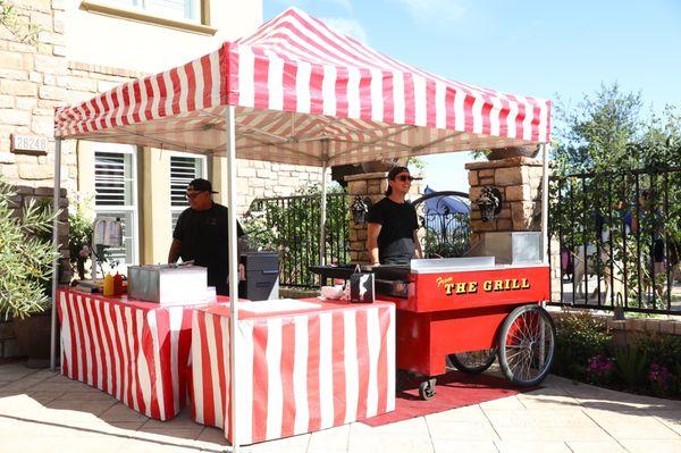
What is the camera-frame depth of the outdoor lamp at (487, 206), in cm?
714.1
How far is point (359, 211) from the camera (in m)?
8.88
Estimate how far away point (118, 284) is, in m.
5.89
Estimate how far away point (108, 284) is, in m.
5.82
